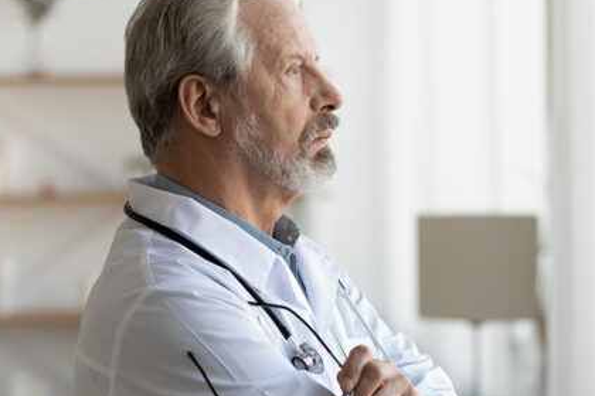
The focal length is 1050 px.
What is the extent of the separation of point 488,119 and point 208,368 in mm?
2128

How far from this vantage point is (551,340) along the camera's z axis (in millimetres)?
2287

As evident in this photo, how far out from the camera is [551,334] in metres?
2.29

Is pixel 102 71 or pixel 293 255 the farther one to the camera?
pixel 102 71

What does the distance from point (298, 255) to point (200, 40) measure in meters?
0.34

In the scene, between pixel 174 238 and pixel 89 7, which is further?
pixel 89 7

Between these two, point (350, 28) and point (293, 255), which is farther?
point (350, 28)

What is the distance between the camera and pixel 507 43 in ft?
10.3

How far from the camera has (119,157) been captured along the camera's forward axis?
4.14 meters

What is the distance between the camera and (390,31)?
3.88 m

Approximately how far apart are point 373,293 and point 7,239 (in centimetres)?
146

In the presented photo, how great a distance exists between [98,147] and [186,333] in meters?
3.09

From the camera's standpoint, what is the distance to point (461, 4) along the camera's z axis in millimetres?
3278

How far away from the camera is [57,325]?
418 centimetres

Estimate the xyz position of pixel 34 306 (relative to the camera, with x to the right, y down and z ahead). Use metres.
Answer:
(-1.04, 0.43, 4.16)

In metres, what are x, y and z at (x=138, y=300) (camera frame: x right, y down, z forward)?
(-0.18, 0.12, 1.18)

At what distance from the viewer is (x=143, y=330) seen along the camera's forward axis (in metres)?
1.16

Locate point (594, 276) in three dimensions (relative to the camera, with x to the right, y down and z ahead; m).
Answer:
(0.60, 0.16, 2.11)

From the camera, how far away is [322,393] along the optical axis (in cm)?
114

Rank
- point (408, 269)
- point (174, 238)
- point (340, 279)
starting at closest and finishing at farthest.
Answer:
point (174, 238) → point (340, 279) → point (408, 269)

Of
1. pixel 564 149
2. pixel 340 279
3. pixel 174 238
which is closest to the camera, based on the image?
pixel 174 238

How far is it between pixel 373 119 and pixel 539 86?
1.06m

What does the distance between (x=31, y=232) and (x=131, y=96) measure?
9.26ft
